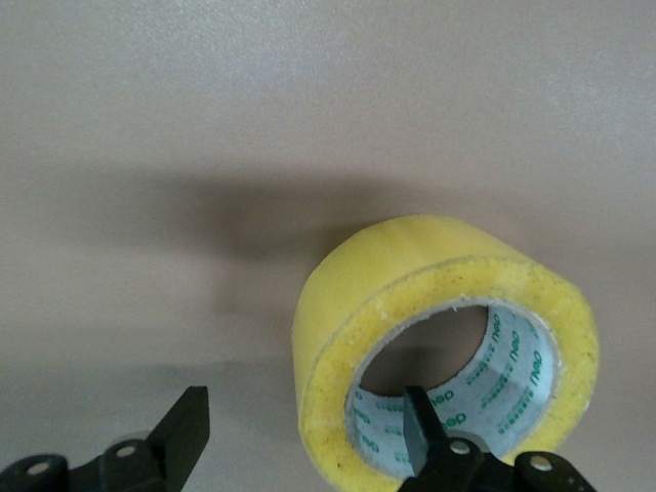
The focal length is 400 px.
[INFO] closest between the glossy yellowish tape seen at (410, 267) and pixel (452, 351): The glossy yellowish tape seen at (410, 267).
